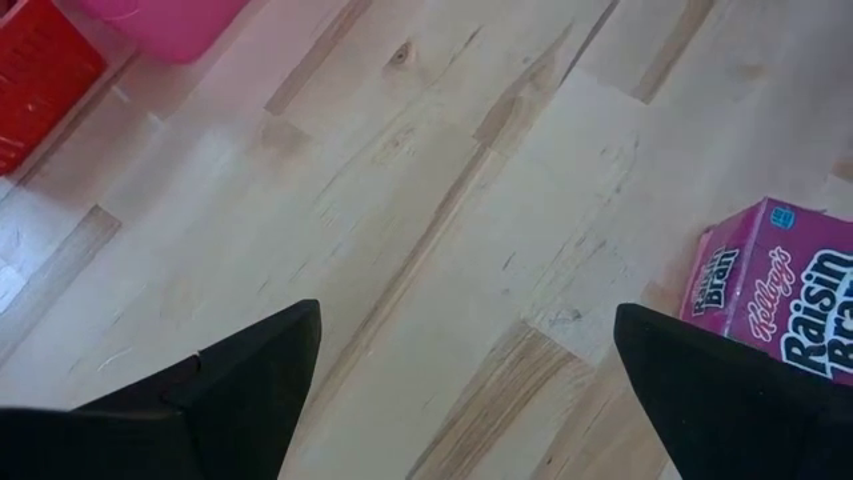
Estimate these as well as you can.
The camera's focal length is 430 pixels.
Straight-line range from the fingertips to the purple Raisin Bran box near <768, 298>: 123 mm.
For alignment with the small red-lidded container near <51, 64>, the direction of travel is left.
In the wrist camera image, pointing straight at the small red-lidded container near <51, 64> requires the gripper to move up.
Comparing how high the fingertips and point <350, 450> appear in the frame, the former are higher.
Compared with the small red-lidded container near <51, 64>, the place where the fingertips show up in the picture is lower.
